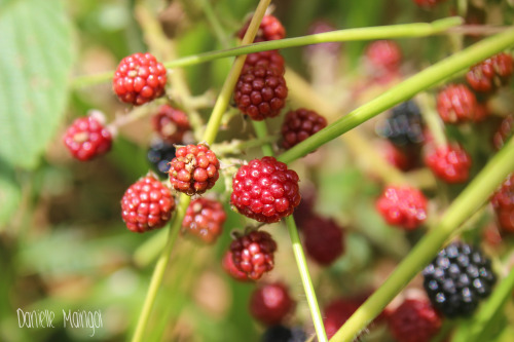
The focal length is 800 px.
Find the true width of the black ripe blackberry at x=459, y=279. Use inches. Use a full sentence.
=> For the black ripe blackberry at x=459, y=279, the width is 0.6 inches.
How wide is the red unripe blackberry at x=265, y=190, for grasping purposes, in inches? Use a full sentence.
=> The real width of the red unripe blackberry at x=265, y=190 is roughly 0.5 inches.
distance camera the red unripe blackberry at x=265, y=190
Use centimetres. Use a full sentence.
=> The red unripe blackberry at x=265, y=190 lies at roughly 14.2 centimetres from the camera.
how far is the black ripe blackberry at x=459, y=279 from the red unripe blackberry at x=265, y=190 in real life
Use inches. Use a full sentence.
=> As the crow flies, the red unripe blackberry at x=265, y=190 to the black ripe blackberry at x=459, y=279 is 2.4 inches.
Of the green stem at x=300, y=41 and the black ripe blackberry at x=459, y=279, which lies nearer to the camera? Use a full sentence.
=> When the green stem at x=300, y=41 and the black ripe blackberry at x=459, y=279 are compared by distance to the camera, the closer is the green stem.
